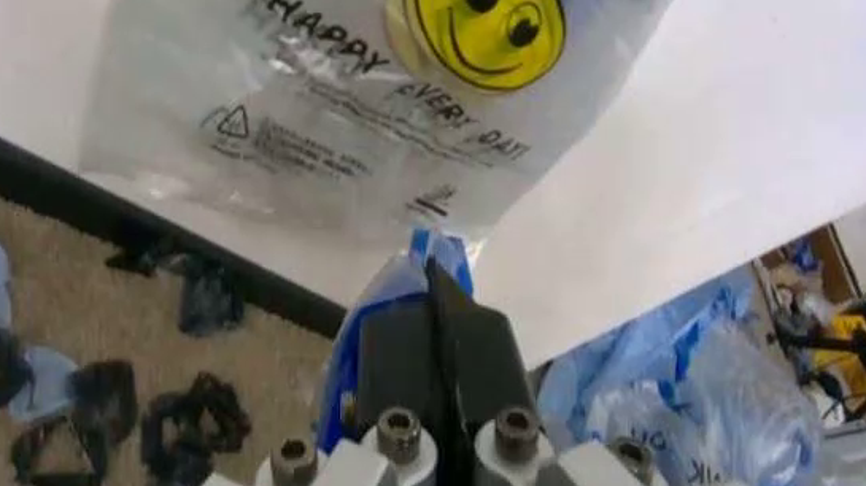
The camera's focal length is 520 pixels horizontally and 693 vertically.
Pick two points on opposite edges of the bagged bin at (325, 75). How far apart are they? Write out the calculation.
Physical size ~ 33.2 cm
Edges: (97, 75), (625, 75)
Size in the image = 625 - 97 = 528 px
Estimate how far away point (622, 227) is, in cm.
51.9
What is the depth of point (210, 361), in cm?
51.7
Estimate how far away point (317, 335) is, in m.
0.63
